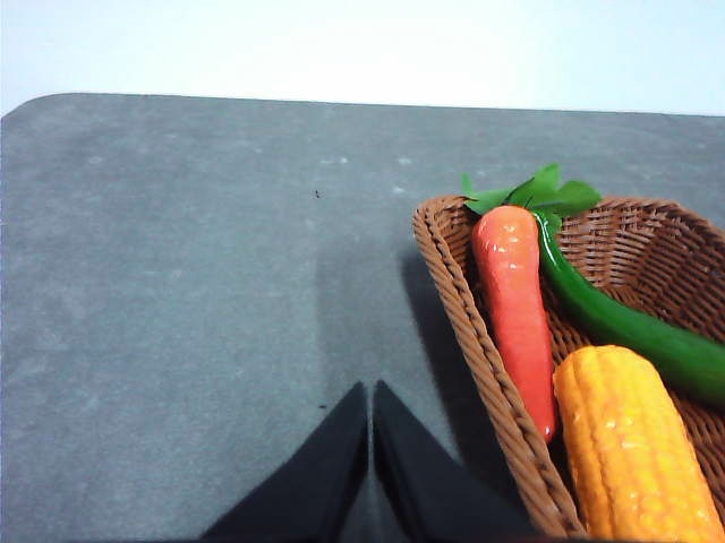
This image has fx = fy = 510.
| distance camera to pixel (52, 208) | 0.417m |
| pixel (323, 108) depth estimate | 0.694m |
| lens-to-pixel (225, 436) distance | 0.250m |
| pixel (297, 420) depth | 0.262m |
